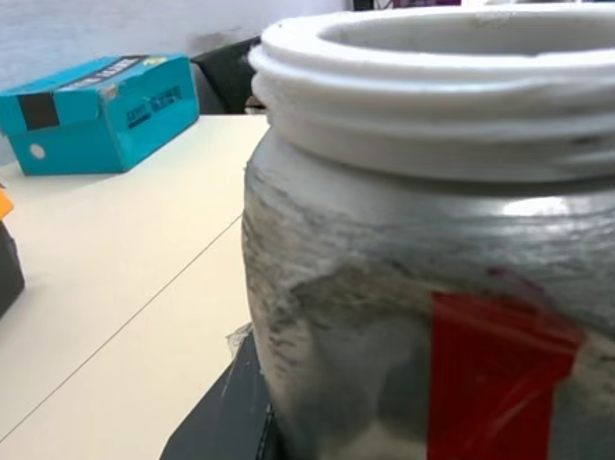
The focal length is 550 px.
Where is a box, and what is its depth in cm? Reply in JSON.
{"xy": [99, 115], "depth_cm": 58.6}
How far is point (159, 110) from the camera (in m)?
0.678
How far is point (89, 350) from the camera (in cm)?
33.6
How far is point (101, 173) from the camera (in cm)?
61.1
